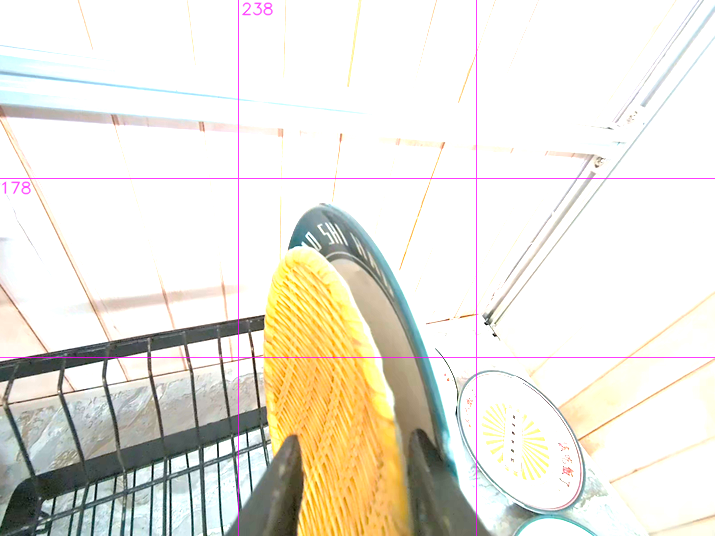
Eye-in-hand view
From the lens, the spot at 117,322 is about 38.3 centimetres away.
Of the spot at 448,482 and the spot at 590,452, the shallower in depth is the spot at 448,482.
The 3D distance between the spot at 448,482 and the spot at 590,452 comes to 68.0 centimetres.
